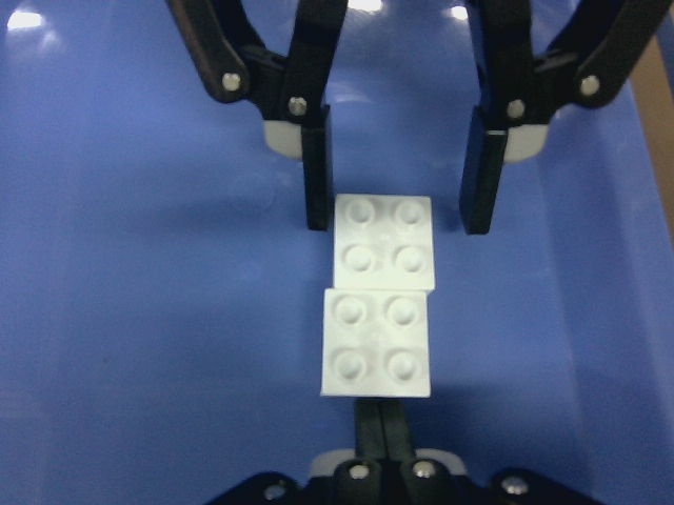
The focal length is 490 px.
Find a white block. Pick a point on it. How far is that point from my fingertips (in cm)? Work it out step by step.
Where the fingertips would meet: pixel (377, 429), depth ~ 16.0 cm
White block: pixel (375, 330), depth ~ 14.5 cm
Ahead = object depth - fingertip depth = 14.5 - 16.0 = -1.5 cm
Right of the fingertips ~ -0.2 cm
Down from the fingertips ~ -3.5 cm
Distance = sqrt(ahead**2 + right**2 + down**2) = sqrt((-1.5)**2 + (-0.2)**2 + (-3.5)**2) = 3.8 cm
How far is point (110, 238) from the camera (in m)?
0.17
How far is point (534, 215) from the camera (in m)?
0.18
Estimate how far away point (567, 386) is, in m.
0.16
